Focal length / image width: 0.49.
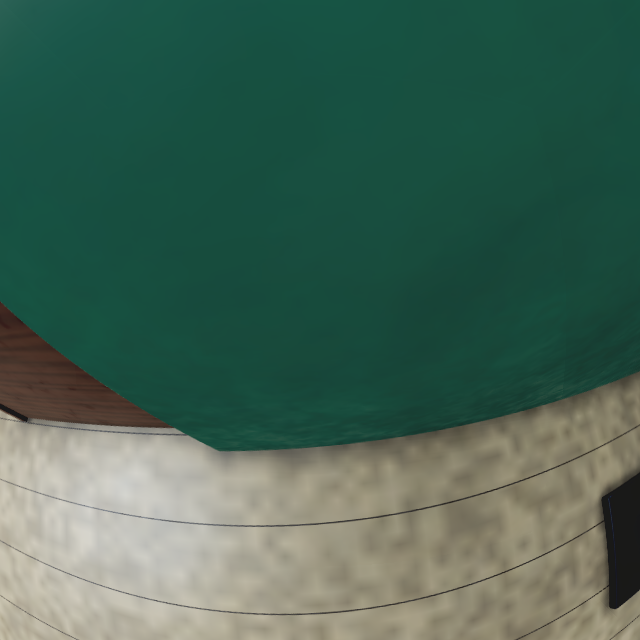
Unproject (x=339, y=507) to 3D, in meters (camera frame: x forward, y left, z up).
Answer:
(0.410, -0.029, -0.279)

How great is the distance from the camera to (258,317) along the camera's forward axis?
0.470ft

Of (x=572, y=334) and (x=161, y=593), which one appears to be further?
(x=161, y=593)

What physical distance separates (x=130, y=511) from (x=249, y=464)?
23.7 cm

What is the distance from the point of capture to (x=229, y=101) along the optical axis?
0.06 meters

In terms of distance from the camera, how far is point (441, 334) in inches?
6.87

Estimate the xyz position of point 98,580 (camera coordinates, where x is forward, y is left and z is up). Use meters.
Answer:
(0.312, 0.387, -0.455)

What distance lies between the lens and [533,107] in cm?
6.2

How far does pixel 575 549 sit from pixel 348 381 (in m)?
0.57

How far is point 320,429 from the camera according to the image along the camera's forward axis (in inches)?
13.81

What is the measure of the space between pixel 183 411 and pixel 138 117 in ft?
0.84

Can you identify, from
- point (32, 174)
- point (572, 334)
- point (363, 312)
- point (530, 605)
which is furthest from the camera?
point (530, 605)

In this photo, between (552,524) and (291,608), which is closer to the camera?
(291,608)

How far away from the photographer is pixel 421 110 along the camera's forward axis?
67mm

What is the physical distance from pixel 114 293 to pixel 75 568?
618mm

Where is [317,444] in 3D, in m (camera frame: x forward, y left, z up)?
(0.439, 0.004, -0.184)

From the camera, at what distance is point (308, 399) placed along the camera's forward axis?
9.85 inches

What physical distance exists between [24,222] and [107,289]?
0.158 ft

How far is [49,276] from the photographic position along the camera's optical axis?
0.329 ft

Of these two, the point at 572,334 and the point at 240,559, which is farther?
the point at 240,559

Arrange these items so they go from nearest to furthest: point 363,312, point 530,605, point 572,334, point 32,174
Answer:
point 32,174
point 363,312
point 572,334
point 530,605

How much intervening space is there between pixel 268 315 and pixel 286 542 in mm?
408

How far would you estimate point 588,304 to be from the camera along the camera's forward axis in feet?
0.54
